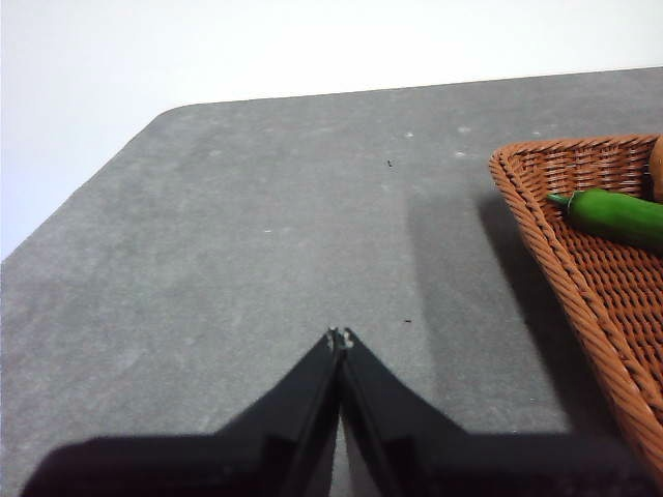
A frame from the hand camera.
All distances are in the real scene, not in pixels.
So how far is point (x=162, y=128) from point (x=591, y=330)?

643mm

Which sits in front relative to the camera, point (x=458, y=407) or point (x=457, y=247)?

point (x=458, y=407)

What's the length of the vector from point (x=278, y=208) to point (x=458, y=407)?

257mm

How much distance separates the camera from point (x=591, y=330)?

201mm

How far does point (x=457, y=247) sit from point (x=42, y=456)?

292mm

Please report the distance between the lens and point (x=278, y=208).

439mm

Which has the larger depth value, point (x=42, y=456) or point (x=162, y=128)?

point (x=162, y=128)

what is distance of point (x=423, y=379) to the camera

262mm

